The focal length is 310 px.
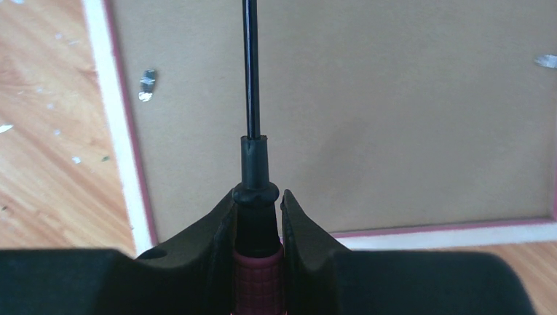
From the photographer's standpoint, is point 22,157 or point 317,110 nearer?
point 317,110

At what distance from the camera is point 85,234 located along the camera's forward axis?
269mm

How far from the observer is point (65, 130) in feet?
0.817

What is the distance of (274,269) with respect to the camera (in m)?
0.104

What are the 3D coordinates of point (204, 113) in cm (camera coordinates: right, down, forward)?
(-5.5, -3.2, 23.0)

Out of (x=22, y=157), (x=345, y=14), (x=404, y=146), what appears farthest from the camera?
(x=22, y=157)

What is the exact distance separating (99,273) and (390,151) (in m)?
0.224

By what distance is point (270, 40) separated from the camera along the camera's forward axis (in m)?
0.215

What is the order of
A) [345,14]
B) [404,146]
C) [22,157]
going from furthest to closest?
[22,157], [404,146], [345,14]

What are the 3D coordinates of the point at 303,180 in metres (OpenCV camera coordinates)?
(0.019, 0.017, 0.238)

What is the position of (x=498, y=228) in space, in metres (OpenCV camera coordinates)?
(0.172, 0.055, 0.246)

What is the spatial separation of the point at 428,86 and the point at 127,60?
216mm

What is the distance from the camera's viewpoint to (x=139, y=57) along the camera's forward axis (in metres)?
0.223

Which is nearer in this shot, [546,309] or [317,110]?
[317,110]

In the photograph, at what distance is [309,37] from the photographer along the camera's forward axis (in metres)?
0.214

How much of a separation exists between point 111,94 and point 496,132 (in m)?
0.285

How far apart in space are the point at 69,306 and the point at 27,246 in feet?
1.065

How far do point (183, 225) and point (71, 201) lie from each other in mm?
101

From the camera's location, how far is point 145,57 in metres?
0.223

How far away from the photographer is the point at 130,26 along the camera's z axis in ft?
0.717

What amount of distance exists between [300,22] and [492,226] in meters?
0.214

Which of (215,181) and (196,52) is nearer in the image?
(196,52)

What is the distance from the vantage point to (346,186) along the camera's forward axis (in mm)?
238
